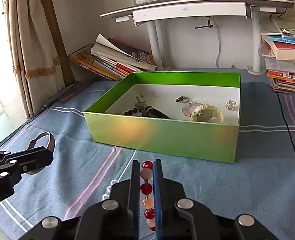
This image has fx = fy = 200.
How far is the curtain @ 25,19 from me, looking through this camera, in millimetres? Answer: 446 millimetres
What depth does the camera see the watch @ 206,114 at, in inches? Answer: 14.6 inches
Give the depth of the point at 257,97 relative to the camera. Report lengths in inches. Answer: 16.7 inches
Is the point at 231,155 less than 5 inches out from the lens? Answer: nope
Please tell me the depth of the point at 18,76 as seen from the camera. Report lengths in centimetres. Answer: 49.8 centimetres
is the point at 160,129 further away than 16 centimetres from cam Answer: yep
